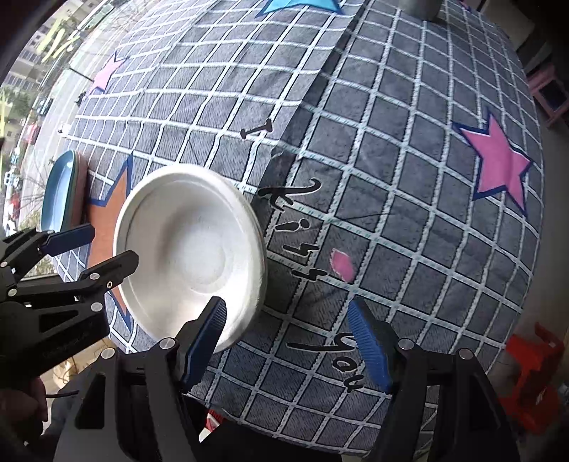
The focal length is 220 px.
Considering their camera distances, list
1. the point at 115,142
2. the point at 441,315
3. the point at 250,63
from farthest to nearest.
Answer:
the point at 115,142
the point at 250,63
the point at 441,315

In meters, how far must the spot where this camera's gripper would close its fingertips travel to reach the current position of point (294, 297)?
0.03

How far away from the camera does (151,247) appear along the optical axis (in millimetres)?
159

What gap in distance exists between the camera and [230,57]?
0.592 ft

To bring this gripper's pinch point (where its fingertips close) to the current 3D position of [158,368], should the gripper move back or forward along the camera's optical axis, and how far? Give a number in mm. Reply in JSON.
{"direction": "back", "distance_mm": 71}

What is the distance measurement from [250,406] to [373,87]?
0.32 metres

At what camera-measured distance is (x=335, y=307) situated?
0.16 m

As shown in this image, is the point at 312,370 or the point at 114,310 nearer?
the point at 312,370

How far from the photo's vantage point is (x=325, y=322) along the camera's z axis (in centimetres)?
15.9

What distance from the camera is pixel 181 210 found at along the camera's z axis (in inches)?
6.10

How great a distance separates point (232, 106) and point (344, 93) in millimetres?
104

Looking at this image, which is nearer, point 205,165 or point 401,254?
point 401,254

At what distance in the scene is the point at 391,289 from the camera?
0.15 m

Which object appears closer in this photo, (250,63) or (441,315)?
(441,315)

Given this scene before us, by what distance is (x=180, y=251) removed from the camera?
16.7 centimetres

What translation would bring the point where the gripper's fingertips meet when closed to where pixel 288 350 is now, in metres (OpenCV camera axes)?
(0.001, 0.051, 0.033)

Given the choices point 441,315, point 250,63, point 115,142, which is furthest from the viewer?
point 115,142

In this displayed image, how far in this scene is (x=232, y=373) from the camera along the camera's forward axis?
0.17 m

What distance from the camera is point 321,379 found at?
0.16m

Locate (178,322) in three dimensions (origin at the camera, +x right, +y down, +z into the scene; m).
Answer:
(-0.086, 0.066, 0.154)

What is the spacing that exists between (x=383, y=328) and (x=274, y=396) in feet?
0.47

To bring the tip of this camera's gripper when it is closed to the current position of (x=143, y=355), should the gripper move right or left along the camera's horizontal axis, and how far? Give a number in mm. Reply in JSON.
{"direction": "left", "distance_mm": 60}

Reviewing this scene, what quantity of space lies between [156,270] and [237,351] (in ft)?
0.32

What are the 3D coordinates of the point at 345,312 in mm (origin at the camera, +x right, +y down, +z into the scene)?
(45, 54, 157)

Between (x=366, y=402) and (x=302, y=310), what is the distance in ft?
0.37

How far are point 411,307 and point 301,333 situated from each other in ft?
0.29

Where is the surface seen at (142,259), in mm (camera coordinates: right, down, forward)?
(-119, 15, 156)
